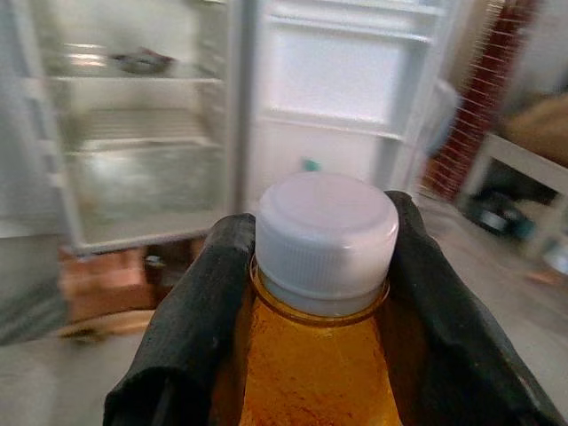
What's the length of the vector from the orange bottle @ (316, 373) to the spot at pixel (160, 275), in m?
Approx. 1.108 m.
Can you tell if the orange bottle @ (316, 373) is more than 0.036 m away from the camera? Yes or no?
Yes.
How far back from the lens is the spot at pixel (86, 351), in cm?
Approx. 91.6 cm.
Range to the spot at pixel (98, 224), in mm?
Approx. 974 mm.
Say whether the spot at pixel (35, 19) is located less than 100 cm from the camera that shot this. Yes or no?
Yes.
